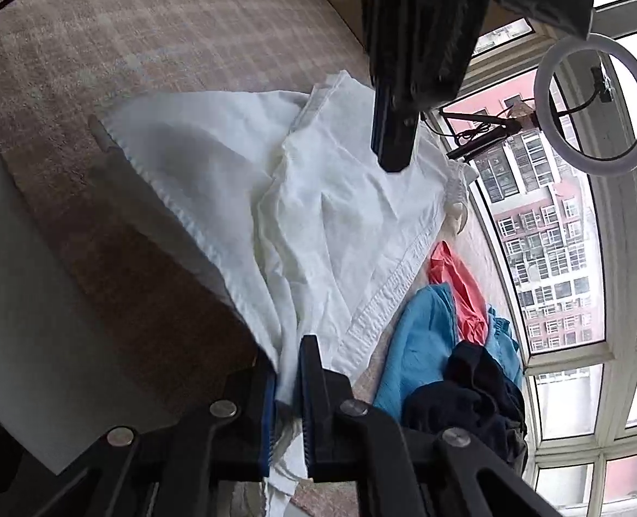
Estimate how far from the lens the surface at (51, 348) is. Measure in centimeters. 11.4 centimeters.
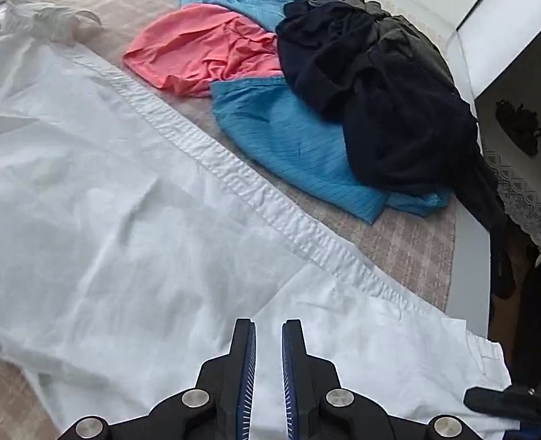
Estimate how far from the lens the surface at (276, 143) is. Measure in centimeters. 30.2 centimeters.
